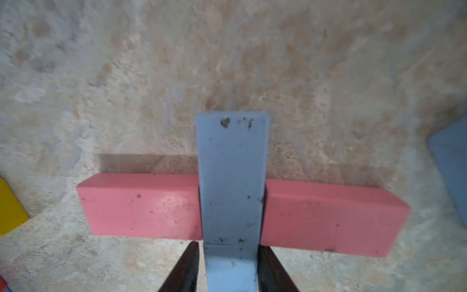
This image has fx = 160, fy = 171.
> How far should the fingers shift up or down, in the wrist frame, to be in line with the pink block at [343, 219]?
3.0 centimetres up
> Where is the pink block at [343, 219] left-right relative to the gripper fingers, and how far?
5.2 centimetres to the right
